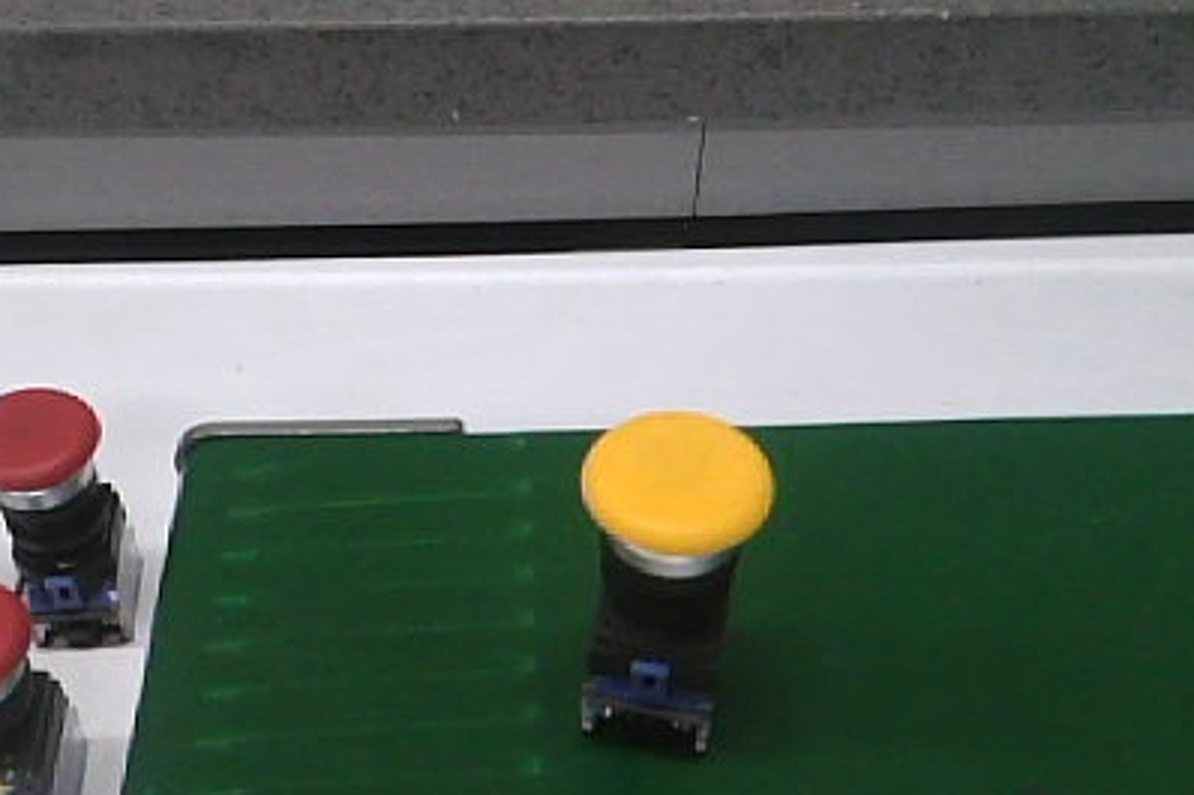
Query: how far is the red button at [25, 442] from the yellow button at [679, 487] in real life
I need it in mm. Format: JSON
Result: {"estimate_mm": 196}
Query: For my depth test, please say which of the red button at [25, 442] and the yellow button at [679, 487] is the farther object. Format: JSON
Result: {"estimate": "red button"}
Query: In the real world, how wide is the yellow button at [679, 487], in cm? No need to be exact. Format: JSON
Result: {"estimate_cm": 4}
